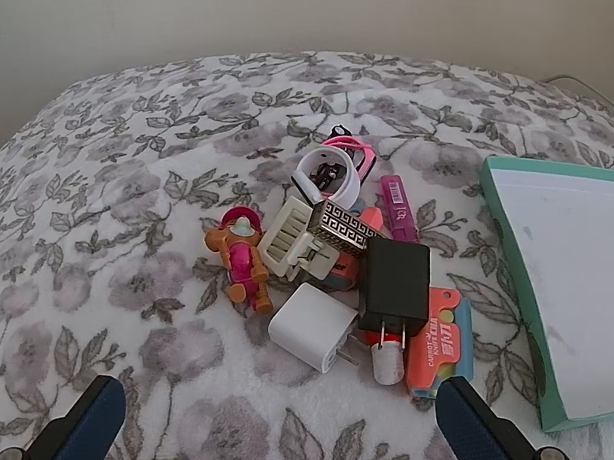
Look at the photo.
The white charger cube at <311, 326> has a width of 1.7 inches.
